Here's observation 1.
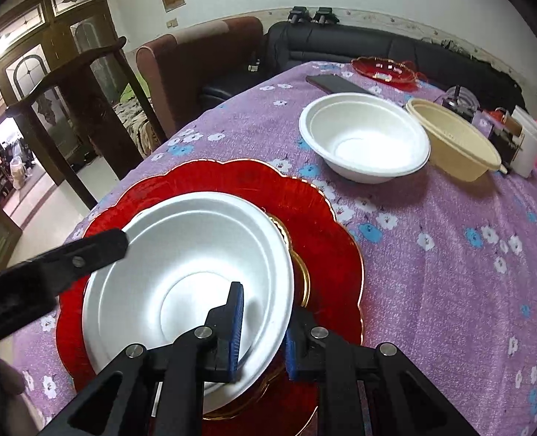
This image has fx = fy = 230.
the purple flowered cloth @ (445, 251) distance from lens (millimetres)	150
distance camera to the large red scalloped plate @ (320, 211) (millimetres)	135
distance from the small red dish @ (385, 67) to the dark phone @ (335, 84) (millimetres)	227
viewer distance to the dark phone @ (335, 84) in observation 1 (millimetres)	376
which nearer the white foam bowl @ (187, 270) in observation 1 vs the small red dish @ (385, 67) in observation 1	white foam bowl
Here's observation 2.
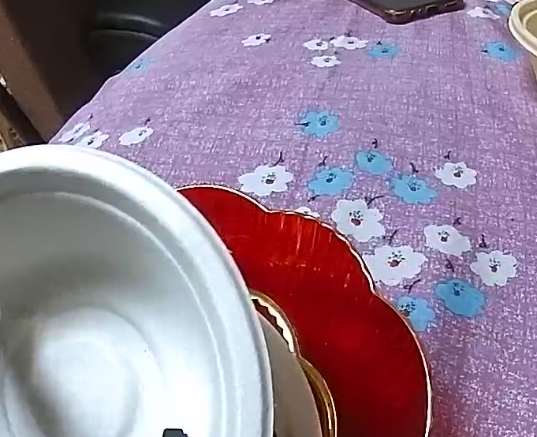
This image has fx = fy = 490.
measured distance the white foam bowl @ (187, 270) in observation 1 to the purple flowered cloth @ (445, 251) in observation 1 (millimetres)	212
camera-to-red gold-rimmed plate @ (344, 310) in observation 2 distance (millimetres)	145
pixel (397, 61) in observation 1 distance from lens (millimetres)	899
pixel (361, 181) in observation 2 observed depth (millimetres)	239
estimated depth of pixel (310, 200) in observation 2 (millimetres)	235
